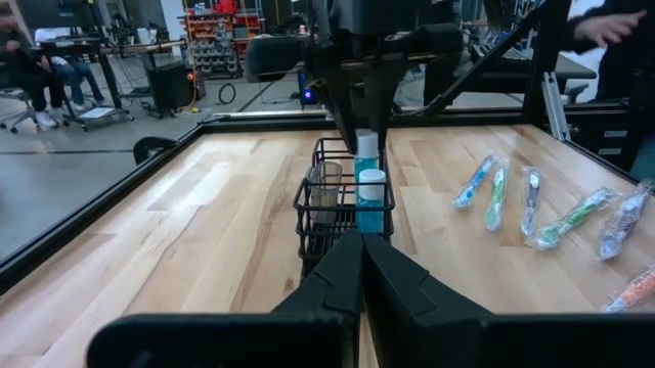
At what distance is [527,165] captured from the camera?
23.12 inches

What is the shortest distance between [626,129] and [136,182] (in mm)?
1041

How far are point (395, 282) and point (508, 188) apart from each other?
51.9 centimetres

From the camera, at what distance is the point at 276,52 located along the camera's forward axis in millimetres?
260

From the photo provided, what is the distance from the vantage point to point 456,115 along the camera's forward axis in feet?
2.555

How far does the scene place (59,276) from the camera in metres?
0.391

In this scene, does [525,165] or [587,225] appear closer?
[587,225]

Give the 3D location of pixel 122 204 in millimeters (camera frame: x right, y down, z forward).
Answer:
(-336, 28, 530)

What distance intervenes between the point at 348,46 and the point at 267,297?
0.266 meters

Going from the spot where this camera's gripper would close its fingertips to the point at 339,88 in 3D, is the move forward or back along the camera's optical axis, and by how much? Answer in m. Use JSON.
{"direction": "forward", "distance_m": 0.183}

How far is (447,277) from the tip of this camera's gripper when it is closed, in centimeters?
30.1

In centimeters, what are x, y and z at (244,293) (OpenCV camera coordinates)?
(-9.6, 11.9, 36.8)

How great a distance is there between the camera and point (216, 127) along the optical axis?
81.0cm

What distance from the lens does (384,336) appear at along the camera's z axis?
0.256ft

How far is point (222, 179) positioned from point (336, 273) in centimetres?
55.8

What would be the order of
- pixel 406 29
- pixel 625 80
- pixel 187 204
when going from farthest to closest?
pixel 625 80 > pixel 187 204 > pixel 406 29

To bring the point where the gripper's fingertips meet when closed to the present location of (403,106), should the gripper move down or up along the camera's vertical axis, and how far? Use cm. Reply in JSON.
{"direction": "up", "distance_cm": 21.2}

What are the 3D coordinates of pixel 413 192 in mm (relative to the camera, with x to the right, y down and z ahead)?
(131, 8, 522)

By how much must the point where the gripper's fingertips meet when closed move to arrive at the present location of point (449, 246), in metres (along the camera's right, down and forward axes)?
(0.139, 0.055, 0.302)

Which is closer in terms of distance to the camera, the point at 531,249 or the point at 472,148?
the point at 531,249

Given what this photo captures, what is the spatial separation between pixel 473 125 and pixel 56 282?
2.643 feet

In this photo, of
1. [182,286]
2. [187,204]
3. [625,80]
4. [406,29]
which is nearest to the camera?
[406,29]

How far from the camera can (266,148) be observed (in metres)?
0.718

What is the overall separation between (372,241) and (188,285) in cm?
34.8

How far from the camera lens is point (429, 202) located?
1.617ft

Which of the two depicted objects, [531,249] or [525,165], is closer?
[531,249]

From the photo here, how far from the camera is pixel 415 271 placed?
7.6 cm
